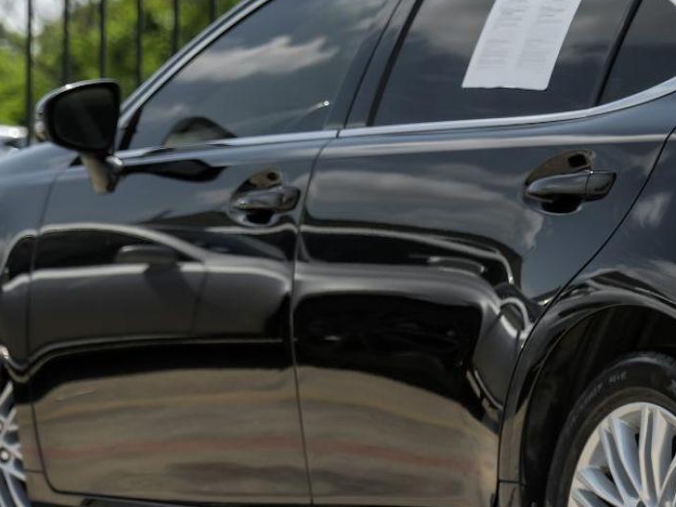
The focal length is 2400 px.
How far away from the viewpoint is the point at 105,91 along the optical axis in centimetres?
612

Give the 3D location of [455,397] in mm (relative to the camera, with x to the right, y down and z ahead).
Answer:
(240, 292, 4880)

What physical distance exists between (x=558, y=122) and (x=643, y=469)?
735 mm

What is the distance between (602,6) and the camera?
4881 millimetres

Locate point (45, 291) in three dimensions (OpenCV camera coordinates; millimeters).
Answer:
(-745, 98, 6154)

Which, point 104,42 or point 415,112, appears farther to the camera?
point 104,42

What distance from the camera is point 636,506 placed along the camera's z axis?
4472mm

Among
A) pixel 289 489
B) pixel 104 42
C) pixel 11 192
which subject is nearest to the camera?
pixel 289 489

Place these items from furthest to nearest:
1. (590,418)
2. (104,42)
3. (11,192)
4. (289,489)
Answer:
(104,42) > (11,192) > (289,489) > (590,418)

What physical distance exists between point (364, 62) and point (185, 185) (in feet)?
1.94

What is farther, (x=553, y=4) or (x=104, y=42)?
(x=104, y=42)

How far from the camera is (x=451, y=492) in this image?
195 inches

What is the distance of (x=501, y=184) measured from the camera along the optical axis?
4.79 m

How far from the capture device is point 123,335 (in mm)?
5864

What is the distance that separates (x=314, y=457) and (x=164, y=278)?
0.67m

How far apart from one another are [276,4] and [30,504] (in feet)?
4.91

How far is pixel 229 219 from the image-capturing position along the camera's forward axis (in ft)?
18.2

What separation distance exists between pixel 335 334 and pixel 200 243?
57 cm

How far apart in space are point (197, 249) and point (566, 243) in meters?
1.30

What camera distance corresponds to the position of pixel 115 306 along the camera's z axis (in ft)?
19.3

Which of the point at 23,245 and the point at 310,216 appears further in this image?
the point at 23,245

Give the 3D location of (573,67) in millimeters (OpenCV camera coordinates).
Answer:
(476, -375, 4848)

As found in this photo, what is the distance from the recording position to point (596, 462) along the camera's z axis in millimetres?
4558
